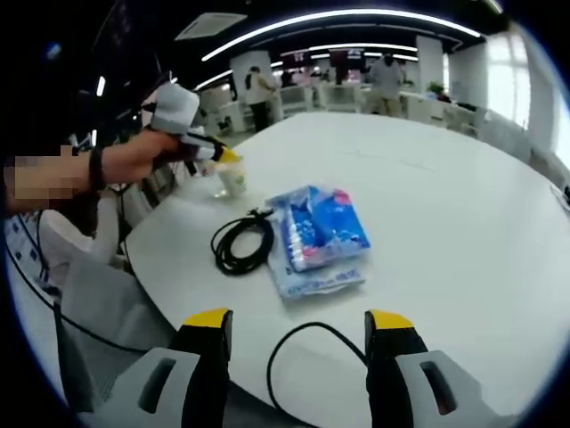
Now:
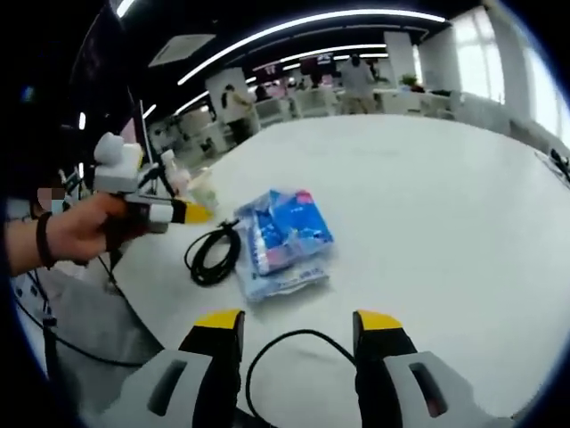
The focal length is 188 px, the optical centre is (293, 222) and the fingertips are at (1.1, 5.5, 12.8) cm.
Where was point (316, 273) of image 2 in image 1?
[353, 276]
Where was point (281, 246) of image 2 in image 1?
[324, 247]
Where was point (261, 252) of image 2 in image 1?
[296, 248]
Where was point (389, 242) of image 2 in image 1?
[418, 254]
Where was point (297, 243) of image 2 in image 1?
[339, 246]
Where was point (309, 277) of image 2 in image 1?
[346, 280]
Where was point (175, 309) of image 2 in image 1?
[196, 296]
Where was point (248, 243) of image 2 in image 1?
[282, 237]
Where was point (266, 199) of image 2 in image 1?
[303, 194]
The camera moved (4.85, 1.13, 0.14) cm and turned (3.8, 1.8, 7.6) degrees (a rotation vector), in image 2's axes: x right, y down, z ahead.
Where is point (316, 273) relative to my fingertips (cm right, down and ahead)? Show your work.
Same point in image 1: (353, 276)
Lens distortion: too large to triangulate
Depth by eye ≈ 21.0 cm
Right of the camera ≈ 2.7 cm
Down from the camera ≈ 5.8 cm
From the fingertips = (right, down, depth) − fingertips = (2.7, 5.8, 21.0) − (1.1, 5.5, 12.8) = (1.6, 0.3, 8.2) cm
Between the fingers? no
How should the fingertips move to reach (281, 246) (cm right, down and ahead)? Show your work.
Same point in image 1: (324, 247)
Lens distortion: small
Without the rotation = (324, 247) rotated by (-3.8, -1.8, -7.6) degrees = (322, 256)
Parallax in x = 322 − 281 = 41 px
Pixels from centre = 322 − 293 = 29 px
Depth = (focal length × move right − pixels from centre × move ahead) / parallax = (188 × 4.85 − 29 × 0.14) / 41 = (911.8 − 4.06) / 41 = 907.74 / 41 = 22.1 cm
Right of the camera = (x − centre x) × depth / focal length = (281 − 293) × 22.1 / 188 = -1.4 cm
Down from the camera = (y − centre y) × depth / focal length = (246 − 222) × 22.1 / 188 = 2.8 cm
From the fingertips = (right, down, depth) − fingertips = (-1.4, 2.8, 22.1) − (1.1, 5.5, 12.8) = (-2.5, -2.7, 9.3) cm
Between the fingers? no
